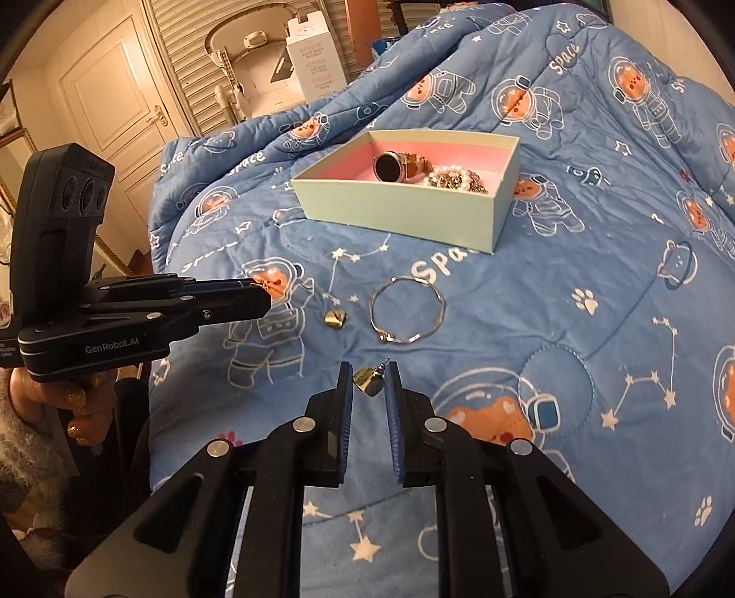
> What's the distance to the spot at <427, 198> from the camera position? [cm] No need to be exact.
19 centimeters
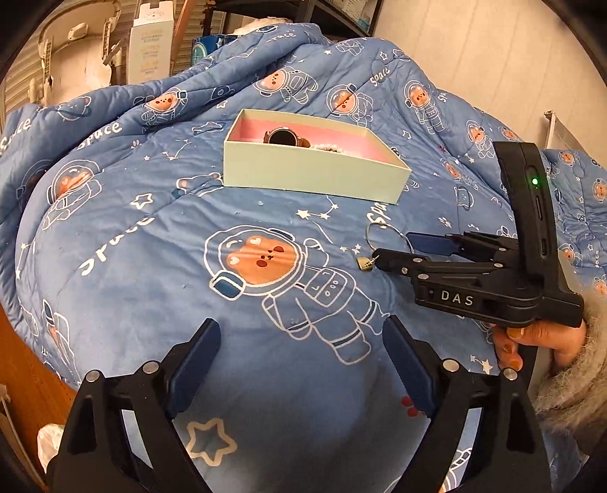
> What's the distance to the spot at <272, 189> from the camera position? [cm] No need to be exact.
23 centimeters
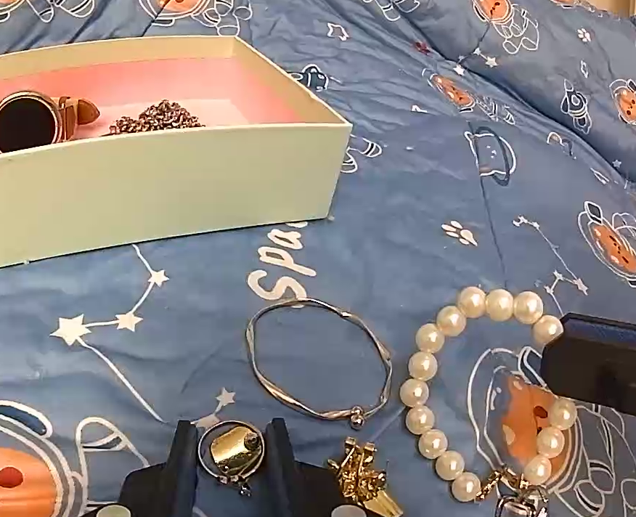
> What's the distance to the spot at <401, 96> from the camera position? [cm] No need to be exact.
39 centimeters
